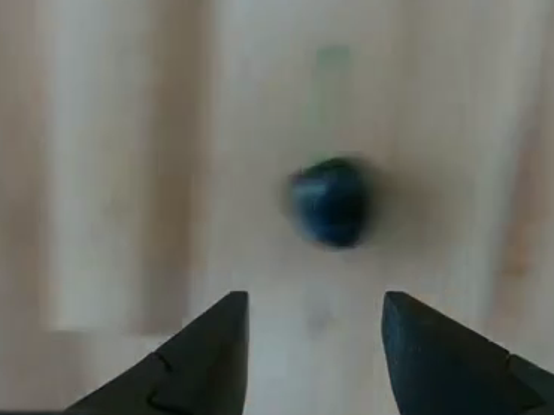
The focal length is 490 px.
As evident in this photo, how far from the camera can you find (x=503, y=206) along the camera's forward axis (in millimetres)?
146

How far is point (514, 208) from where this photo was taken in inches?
5.74

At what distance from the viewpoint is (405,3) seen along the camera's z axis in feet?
0.44

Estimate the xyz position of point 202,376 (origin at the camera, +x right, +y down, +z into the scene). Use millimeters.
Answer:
(-10, 23, 65)

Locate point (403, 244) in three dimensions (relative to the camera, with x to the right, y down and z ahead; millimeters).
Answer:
(39, 11, 147)

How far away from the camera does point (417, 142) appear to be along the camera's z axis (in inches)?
5.58

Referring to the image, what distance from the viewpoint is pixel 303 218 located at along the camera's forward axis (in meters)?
0.14

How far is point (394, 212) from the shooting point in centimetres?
14.5

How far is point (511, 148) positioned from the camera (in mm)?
143

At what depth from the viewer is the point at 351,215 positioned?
0.449 feet

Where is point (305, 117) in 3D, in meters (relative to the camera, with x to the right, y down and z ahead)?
(0.008, -0.026, 0.139)

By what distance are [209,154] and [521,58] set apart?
0.09m

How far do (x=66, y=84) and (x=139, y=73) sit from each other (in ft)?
0.07

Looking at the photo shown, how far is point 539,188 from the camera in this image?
0.476 ft

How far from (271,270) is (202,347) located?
0.07m

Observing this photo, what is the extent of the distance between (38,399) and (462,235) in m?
0.14

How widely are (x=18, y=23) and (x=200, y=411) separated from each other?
120mm

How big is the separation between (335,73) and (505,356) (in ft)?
0.30
